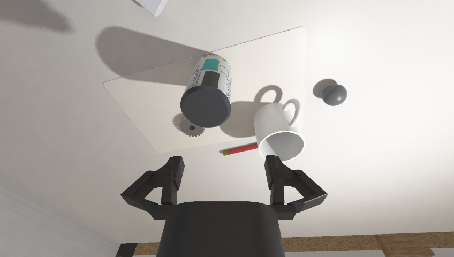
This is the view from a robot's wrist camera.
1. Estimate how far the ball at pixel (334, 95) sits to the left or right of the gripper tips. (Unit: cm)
Around 18.8 centimeters to the right.
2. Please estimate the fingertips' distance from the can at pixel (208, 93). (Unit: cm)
8.9 centimeters, roughly.
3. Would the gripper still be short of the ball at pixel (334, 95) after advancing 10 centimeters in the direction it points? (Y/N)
Y.
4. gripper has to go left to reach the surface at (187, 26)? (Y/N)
Y.
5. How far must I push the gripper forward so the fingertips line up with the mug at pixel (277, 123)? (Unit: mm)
Roughly 140 millimeters ahead of the tips.
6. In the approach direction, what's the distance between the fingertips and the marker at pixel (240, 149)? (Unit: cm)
19.7 centimeters more.
